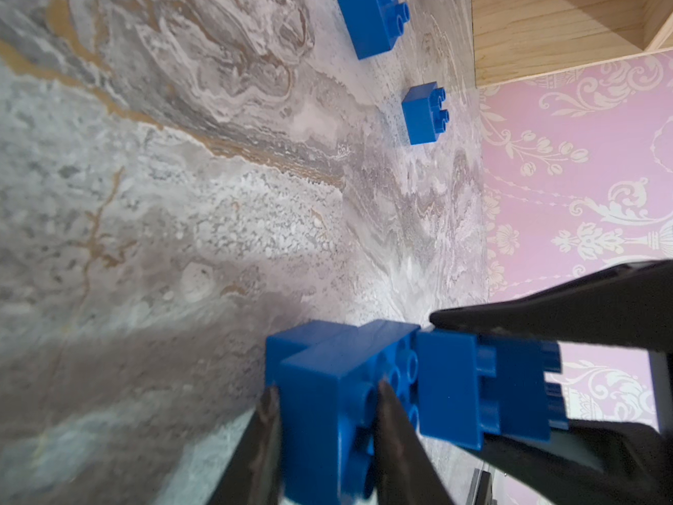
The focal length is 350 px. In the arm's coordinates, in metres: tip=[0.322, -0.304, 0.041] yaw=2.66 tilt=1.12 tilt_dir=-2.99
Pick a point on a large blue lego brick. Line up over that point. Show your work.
Large blue lego brick: pixel (484, 390)
Spot straight below the gripper: (250, 378)
Error right in the image ~ 0.048 m
Error up in the image ~ -0.008 m
Image right, in the arm's axes = (cos(yaw), sin(yaw)) = (cos(2.66), sin(2.66)) = (-0.886, 0.463)
Image up, in the arm's axes = (-sin(yaw), cos(yaw)) = (-0.463, -0.886)
Move = error right * image right + error up * image up = 0.048 * (-0.886, 0.463) + (-0.008) * (-0.463, -0.886) = (-0.039, 0.029) m
Goal = tip + move = (0.322, -0.304) + (-0.039, 0.029) = (0.283, -0.275) m
Distance to move = sqrt((-0.039)**2 + 0.029**2) = 0.049 m
Already lined up (within 0.02 m)? 0.049 >= 0.02, so no
